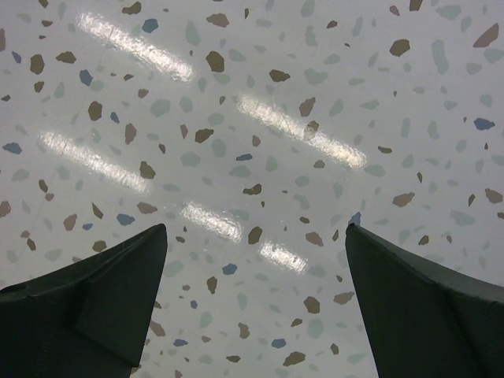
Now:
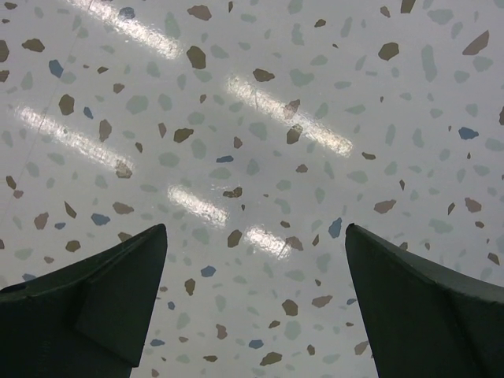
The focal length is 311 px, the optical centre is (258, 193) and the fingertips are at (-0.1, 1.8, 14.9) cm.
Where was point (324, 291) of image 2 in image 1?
[346, 287]
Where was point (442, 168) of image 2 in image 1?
[459, 160]
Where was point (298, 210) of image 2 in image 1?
[316, 206]
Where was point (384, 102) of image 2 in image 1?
[398, 97]
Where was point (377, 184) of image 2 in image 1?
[395, 177]
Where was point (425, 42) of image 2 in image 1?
[435, 37]
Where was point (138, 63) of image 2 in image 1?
[161, 69]
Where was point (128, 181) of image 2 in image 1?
[152, 181]
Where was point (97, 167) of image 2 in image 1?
[123, 169]
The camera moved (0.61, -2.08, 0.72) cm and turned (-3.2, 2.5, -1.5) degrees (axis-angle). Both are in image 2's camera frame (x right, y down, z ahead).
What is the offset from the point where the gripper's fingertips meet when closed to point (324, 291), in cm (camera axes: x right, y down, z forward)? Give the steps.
Same point in image 1: (346, 287)
Lens distortion: small
Without the rotation = (346, 287) rotated by (3.2, -2.5, 1.5) degrees = (328, 269)
Shift in y = 269 - 291 = -22 px
Pixels from centre = 269 - 193 = 76 px
Depth = (focal length * move down - pixels from centre * move ahead) / shift = (311 * (-2.08) - 76 * 0.72) / (-22) = (-646.88 - 54.72) / (-22) = -701.6 / (-22) = 31.9 cm
Right of the camera = (x - centre x) * depth / focal length = (324 - 258) * 31.9 / 311 = 6.8 cm
Down from the camera = (y - centre y) * depth / focal length = (291 - 193) * 31.9 / 311 = 10.1 cm
From the fingertips = (right, down, depth) - fingertips = (6.8, 10.1, 31.9) - (-0.1, 1.8, 14.9) = (6.9, 8.3, 17.0) cm
Between the fingers? no
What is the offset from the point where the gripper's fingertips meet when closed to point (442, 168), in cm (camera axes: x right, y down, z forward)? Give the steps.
Same point in image 1: (459, 160)
Lens distortion: small
Without the rotation = (459, 160) rotated by (3.2, -2.5, 1.5) degrees = (443, 148)
Shift in y = 148 - 168 = -20 px
Pixels from centre = 148 - 193 = -45 px
Depth = (focal length * move down - pixels from centre * move ahead) / shift = (311 * (-2.08) - (-45) * 0.72) / (-20) = (-646.88 - (-32.4)) / (-20) = -614.48 / (-20) = 30.7 cm
Right of the camera: about 18.3 cm
Down from the camera: about -2.5 cm
From the fingertips = (right, down, depth) - fingertips = (18.3, -2.5, 30.7) - (-0.1, 1.8, 14.9) = (18.4, -4.3, 15.8) cm
Between the fingers? no
